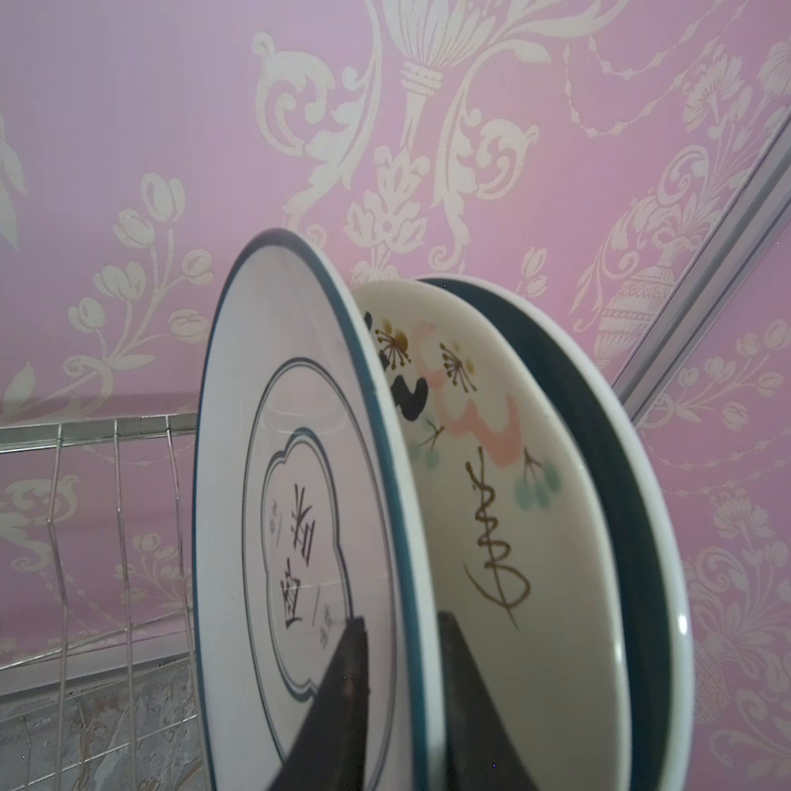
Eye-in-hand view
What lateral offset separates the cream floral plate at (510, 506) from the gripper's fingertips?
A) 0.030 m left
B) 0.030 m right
B
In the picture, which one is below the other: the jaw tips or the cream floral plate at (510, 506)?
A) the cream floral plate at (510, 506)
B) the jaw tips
B
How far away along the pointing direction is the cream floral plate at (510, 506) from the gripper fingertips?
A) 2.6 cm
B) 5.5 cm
A
